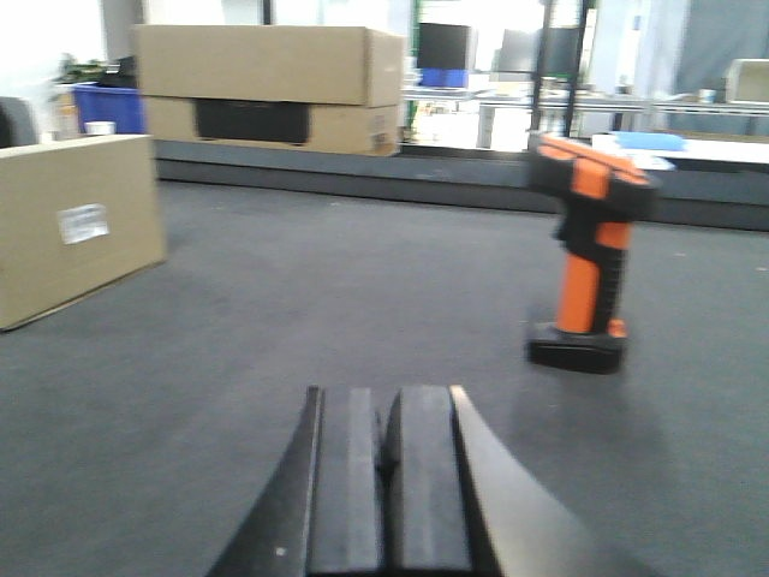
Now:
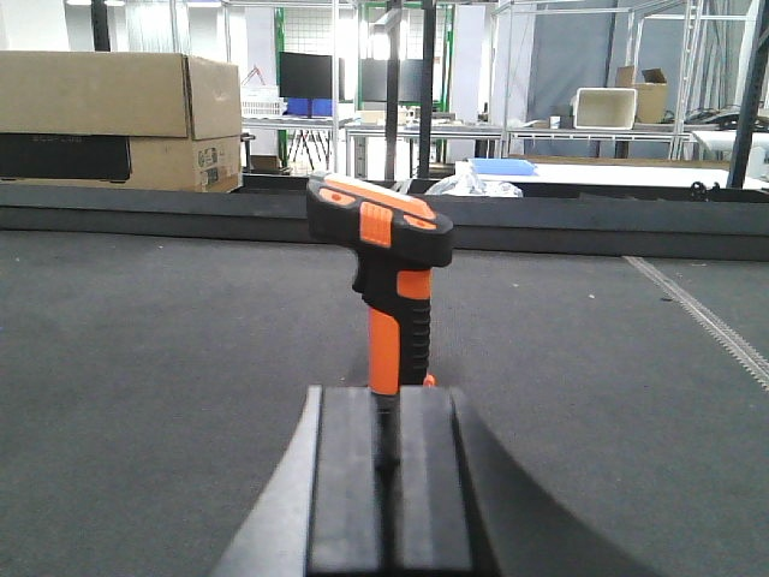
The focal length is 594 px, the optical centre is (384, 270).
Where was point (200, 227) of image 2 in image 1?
[366, 188]
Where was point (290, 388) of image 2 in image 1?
[475, 324]
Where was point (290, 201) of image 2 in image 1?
[452, 166]
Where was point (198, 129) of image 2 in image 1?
[372, 97]
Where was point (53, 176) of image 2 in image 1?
[243, 137]
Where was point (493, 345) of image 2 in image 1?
[663, 305]
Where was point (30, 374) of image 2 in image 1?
[261, 296]
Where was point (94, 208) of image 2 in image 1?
[277, 167]
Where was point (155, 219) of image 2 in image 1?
[328, 179]
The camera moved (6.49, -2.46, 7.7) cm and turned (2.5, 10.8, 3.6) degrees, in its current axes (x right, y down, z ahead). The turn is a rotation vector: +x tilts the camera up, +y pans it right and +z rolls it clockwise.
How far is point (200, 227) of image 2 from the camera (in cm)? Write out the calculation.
In image 1: (366, 188)
Lens distortion: small
Without the rotation = (366, 188) rotated by (-2.5, -10.8, -3.6) degrees = (248, 218)
Shift in x = 248 - 200 = 48 px
Pixels from centre = 248 - 384 = -136 px
Depth = (focal length × move right - pixels from centre × move ahead) / shift = (594 × 6.49 - (-136) × 7.7) / 48 = (3855.06 - (-1047.2)) / 48 = 4902.26 / 48 = 102.1 cm
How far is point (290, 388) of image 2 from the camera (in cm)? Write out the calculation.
In image 1: (475, 324)
Lens distortion: small
Without the rotation = (475, 324) rotated by (-2.5, -10.8, -3.6) degrees = (367, 347)
Shift in x = 367 - 290 = 77 px
Pixels from centre = 367 - 384 = -17 px
Depth = (focal length × move right - pixels from centre × move ahead) / shift = (594 × 6.49 - (-17) × 7.7) / 77 = (3855.06 - (-130.9)) / 77 = 3985.96 / 77 = 51.8 cm
